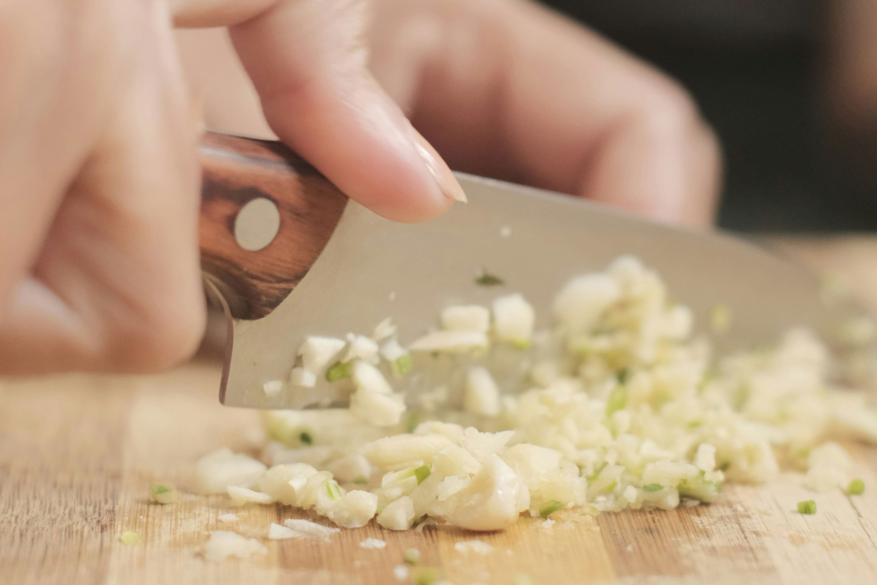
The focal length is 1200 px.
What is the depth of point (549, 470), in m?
0.248
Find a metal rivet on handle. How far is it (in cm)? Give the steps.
Pixel: (257, 224)
Opposite edges: (245, 249), (268, 199)
Size in the image = √((268 − 245)² + (249 − 199)²) = 55 px
Actual size ≈ 1.1 cm
Depth = focal length × actual size / size in the image = 1200 × 1.1 / 55 = 24.0 cm
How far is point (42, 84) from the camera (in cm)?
19.5
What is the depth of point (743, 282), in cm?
32.9
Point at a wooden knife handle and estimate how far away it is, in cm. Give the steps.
Pixel: (293, 209)
Opposite edges: (260, 140), (263, 316)
Size in the image = √((263 − 260)² + (316 − 140)²) = 176 px
Actual size ≈ 3.6 cm
Depth = focal length × actual size / size in the image = 1200 × 3.6 / 176 = 24.5 cm
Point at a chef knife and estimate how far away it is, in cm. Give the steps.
Pixel: (437, 264)
Opposite edges: (204, 260), (814, 282)
Size in the image = √((814 − 204)² + (282 − 260)²) = 610 px
Actual size ≈ 13.4 cm
Depth = focal length × actual size / size in the image = 1200 × 13.4 / 610 = 26.4 cm
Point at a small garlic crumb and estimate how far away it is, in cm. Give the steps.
Pixel: (231, 545)
Opposite edges: (202, 546), (267, 549)
Size in the image = √((267 − 202)² + (549 − 546)²) = 65 px
Actual size ≈ 1.3 cm
Depth = focal length × actual size / size in the image = 1200 × 1.3 / 65 = 24.0 cm
